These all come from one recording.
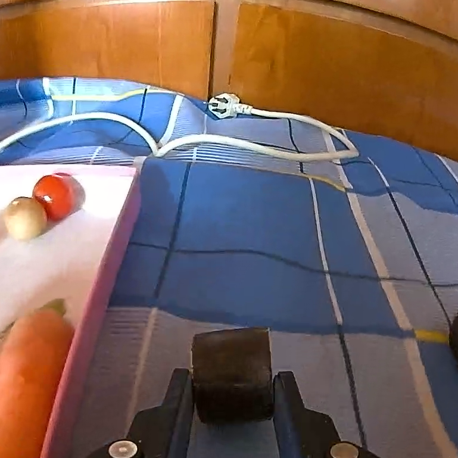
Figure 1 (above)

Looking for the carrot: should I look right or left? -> left
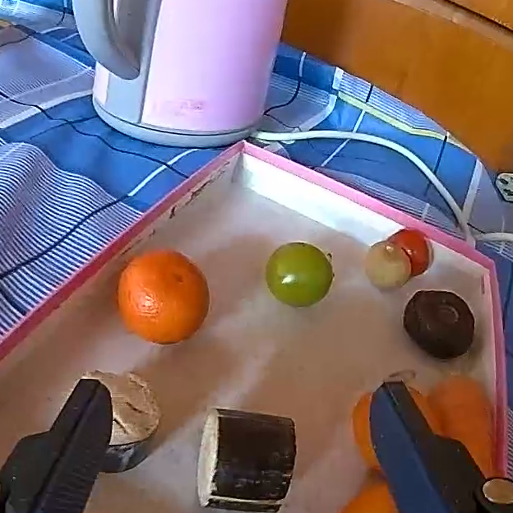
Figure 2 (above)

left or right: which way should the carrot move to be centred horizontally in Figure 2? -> left
